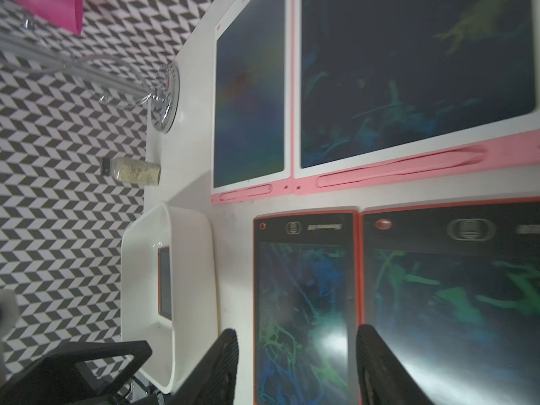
**Work out how far the spot at pixel (384, 51) is from the camera's viewpoint. In inches, please. Answer in a sentence.**
From the look of it, the spot at pixel (384, 51) is 7.0 inches from the camera.

**Who is nearer to the camera, the spot at pixel (24, 184) or the spot at pixel (468, 308)? Answer in a sentence.**
Weighing the spot at pixel (24, 184) against the spot at pixel (468, 308) for camera distance, the nearer is the spot at pixel (468, 308).

**distance camera the spot at pixel (522, 239)
In inches, please. Answer in a sentence.**
From the look of it, the spot at pixel (522, 239) is 4.5 inches from the camera.

**When you look at this picture and think about how far things are from the camera, which would you say is nearer, the spot at pixel (476, 70) or the spot at pixel (366, 141)? Answer in a sentence.**
Between the spot at pixel (366, 141) and the spot at pixel (476, 70), the nearer to the camera turns out to be the spot at pixel (476, 70).

**Please tell me the depth of the spot at pixel (430, 112) as seen from the camera. In inches, please. Answer in a sentence.**
The depth of the spot at pixel (430, 112) is 6.0 inches.

**Can you measure the spot at pixel (384, 51) to the spot at pixel (468, 308) in inches? Answer in a sentence.**
The spot at pixel (468, 308) lies at a distance from the spot at pixel (384, 51) of about 7.0 inches.

